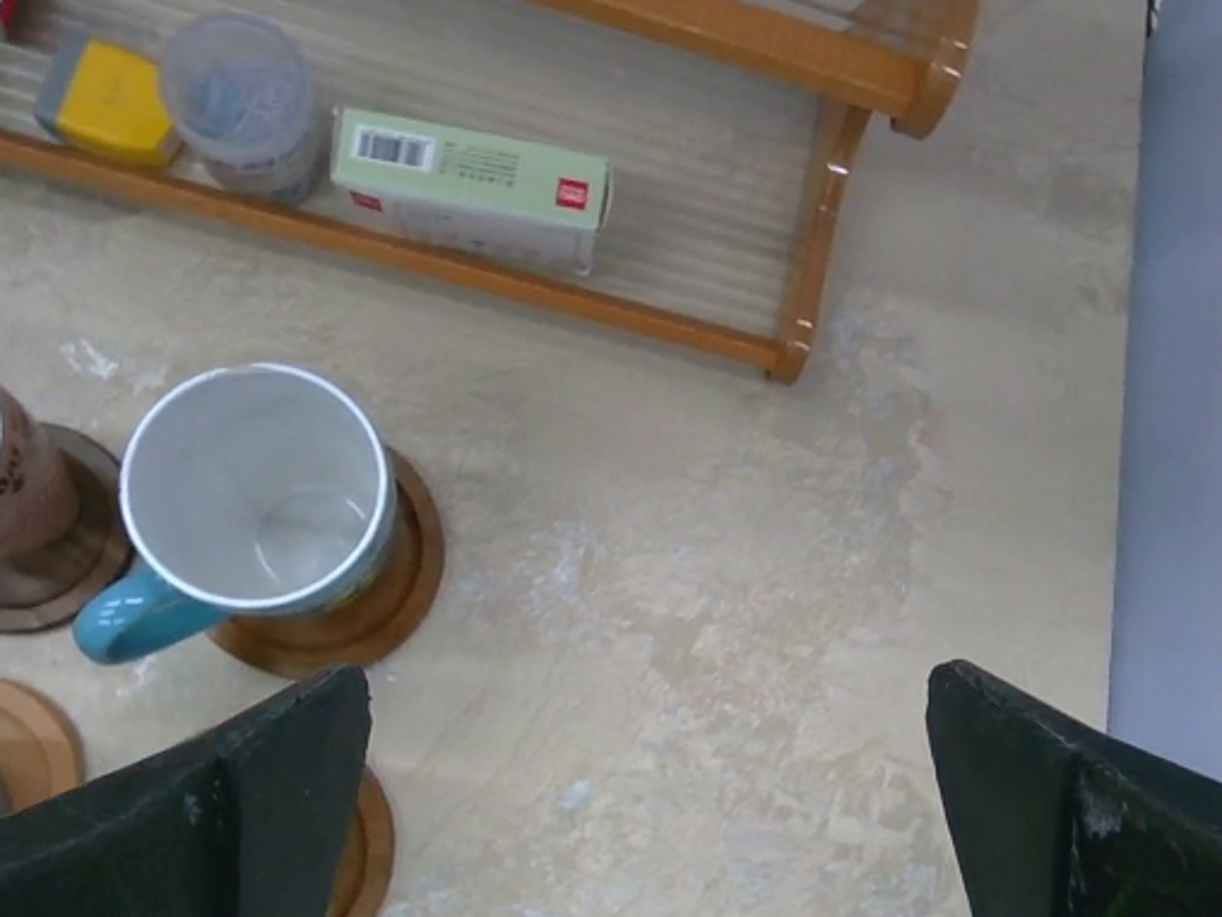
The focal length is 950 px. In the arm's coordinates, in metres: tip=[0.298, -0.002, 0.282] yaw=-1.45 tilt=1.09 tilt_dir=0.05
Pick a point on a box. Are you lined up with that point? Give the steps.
Box: at (484, 193)
Where the gripper would land if it went straight down: (562, 733)
Error right in the picture ≈ -0.038 m
Error up in the picture ≈ 0.216 m
Picture right, in the arm's axes = (cos(yaw), sin(yaw)) = (cos(-1.45), sin(-1.45)) = (0.121, -0.993)
Picture up, in the arm's axes = (-sin(yaw), cos(yaw)) = (0.993, 0.121)
Move = error right × picture right + error up × picture up = -0.038 × (0.121, -0.993) + 0.216 × (0.993, 0.121) = (0.210, 0.064) m
Goal = tip + move = (0.298, -0.002) + (0.210, 0.064) = (0.508, 0.062) m
Distance to move = √(0.210² + 0.064²) = 0.220 m
Lined up (within 0.02 m)? 0.220 ≥ 0.02, so no
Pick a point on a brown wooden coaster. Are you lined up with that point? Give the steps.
Brown wooden coaster: at (30, 590)
Where the gripper would land if it went straight down: (562, 733)
Error right in the picture ≈ -0.219 m
Error up in the picture ≈ 0.056 m
Picture right, in the arm's axes = (cos(yaw), sin(yaw)) = (cos(-1.45), sin(-1.45)) = (0.121, -0.993)
Picture up, in the arm's axes = (-sin(yaw), cos(yaw)) = (0.993, 0.121)
Move = error right × picture right + error up × picture up = -0.219 × (0.121, -0.993) + 0.056 × (0.993, 0.121) = (0.029, 0.224) m
Goal = tip + move = (0.298, -0.002) + (0.029, 0.224) = (0.327, 0.222) m
Distance to move = √(0.029² + 0.224²) = 0.226 m
Lined up (within 0.02 m)? 0.226 ≥ 0.02, so no
